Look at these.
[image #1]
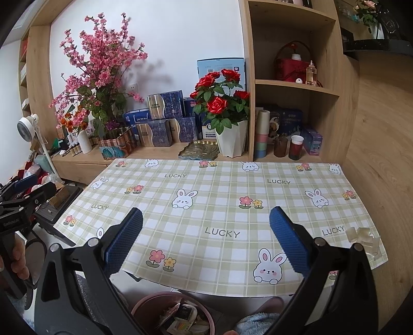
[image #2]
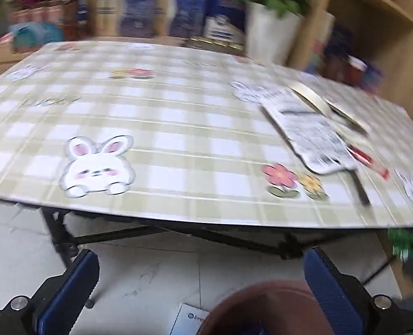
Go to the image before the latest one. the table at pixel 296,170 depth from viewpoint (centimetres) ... 61
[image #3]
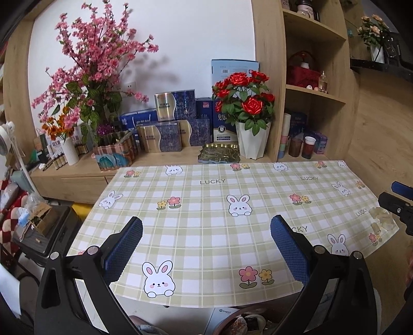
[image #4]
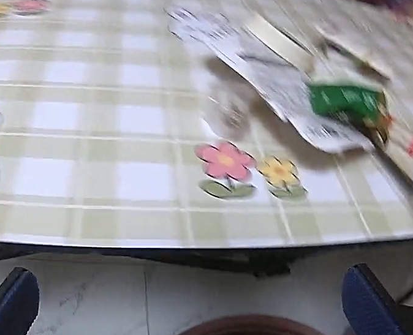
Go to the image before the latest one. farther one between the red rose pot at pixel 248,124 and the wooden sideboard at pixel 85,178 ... wooden sideboard
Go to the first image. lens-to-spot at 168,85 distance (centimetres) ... 96
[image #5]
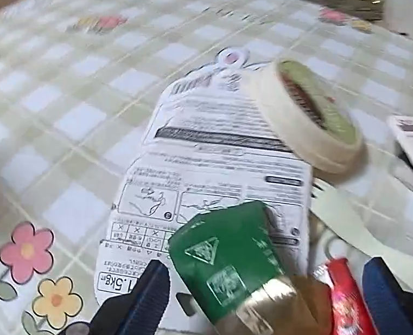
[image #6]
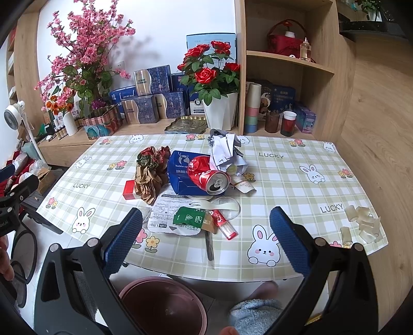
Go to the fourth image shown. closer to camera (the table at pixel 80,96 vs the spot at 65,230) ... spot at 65,230
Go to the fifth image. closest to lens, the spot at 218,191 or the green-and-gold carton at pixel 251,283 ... green-and-gold carton at pixel 251,283
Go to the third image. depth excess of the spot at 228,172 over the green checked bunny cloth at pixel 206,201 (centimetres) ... 14
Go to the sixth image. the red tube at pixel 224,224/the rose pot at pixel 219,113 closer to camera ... red tube
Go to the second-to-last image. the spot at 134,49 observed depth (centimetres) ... 33
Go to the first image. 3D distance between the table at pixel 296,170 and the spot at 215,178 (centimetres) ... 35
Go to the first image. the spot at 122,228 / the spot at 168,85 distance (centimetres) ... 107
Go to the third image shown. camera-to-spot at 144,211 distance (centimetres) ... 46
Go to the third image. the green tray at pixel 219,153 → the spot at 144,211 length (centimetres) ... 50
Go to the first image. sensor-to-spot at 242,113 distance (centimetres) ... 67
